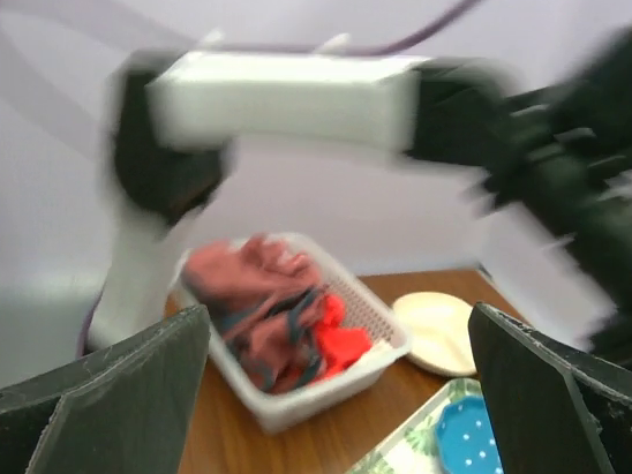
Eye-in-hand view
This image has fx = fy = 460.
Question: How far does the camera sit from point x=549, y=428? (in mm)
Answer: 89 millimeters.

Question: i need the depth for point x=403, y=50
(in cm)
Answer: 76.9 centimeters.

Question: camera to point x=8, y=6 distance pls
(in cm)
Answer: 58.8 centimeters.

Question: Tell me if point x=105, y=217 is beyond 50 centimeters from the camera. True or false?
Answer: True.

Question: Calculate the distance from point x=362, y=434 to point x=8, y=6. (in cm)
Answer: 70.6 centimeters.

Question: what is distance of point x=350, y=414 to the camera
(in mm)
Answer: 633 millimeters.

